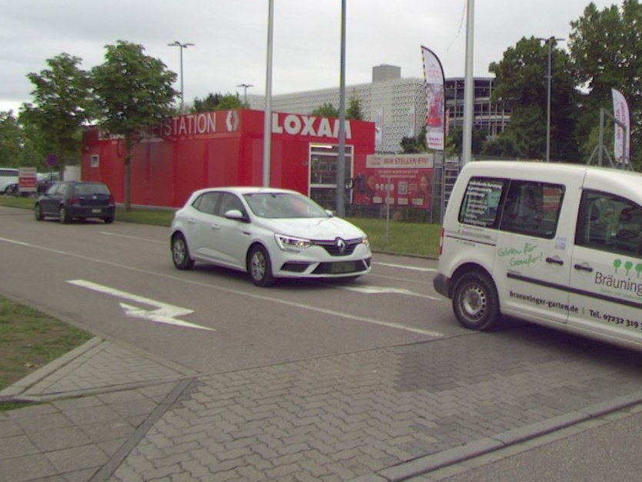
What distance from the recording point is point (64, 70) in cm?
3585

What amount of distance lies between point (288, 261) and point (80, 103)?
89.1 feet

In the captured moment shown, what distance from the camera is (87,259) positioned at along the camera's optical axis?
15.9 metres

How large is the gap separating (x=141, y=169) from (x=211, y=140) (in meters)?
5.82

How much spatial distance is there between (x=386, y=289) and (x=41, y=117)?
28104 millimetres

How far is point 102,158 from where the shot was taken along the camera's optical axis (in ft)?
117

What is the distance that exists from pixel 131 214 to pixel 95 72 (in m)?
5.51

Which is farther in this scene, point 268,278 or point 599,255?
point 268,278

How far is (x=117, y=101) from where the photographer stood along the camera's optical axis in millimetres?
29516

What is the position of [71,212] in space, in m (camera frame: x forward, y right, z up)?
(26.14, -8.17, 0.92)

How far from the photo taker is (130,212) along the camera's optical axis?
31.9 m

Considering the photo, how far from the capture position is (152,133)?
103 ft

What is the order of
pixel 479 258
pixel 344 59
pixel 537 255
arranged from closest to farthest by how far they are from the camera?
pixel 537 255
pixel 479 258
pixel 344 59

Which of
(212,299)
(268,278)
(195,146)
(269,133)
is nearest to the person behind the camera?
(212,299)

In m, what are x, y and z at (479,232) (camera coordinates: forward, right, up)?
(8.05, 1.70, 0.08)

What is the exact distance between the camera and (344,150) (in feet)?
88.1

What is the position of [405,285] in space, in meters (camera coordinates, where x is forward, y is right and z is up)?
(11.79, 1.33, -0.67)

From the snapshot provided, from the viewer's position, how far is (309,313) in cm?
929

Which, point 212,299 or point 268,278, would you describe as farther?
point 268,278

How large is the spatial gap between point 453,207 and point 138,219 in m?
21.9

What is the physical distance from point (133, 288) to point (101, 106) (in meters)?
20.4

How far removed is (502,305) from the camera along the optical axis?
774cm

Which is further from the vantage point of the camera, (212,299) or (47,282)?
(47,282)
